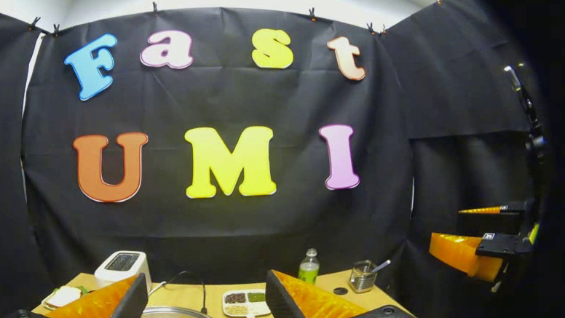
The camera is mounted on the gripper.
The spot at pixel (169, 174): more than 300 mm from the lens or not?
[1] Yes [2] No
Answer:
[1] Yes
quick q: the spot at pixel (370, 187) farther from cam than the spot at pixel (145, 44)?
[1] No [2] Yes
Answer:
[2] Yes
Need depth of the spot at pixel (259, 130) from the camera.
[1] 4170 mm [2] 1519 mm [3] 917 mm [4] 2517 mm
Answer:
[3] 917 mm
